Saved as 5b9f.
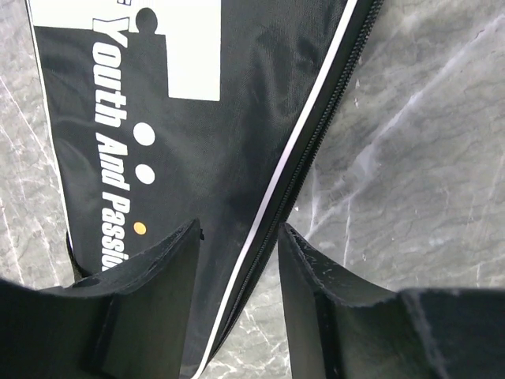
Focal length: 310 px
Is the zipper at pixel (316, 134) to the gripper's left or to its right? Right.
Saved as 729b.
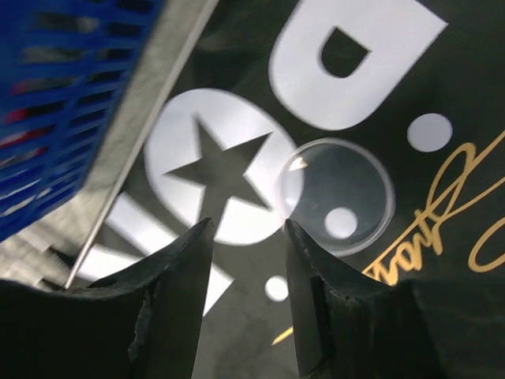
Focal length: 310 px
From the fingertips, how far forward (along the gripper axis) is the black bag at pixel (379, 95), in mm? 58 mm.
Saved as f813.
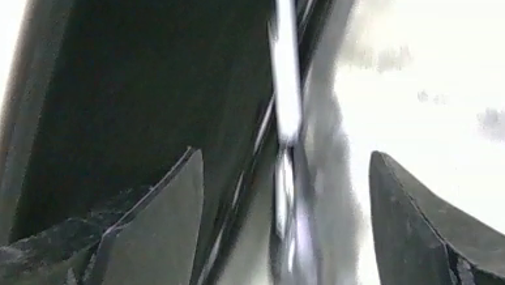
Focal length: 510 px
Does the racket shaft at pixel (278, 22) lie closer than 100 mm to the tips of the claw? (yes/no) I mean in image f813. Yes.
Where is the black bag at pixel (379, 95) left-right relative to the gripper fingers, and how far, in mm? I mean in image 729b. Right by 67 mm.
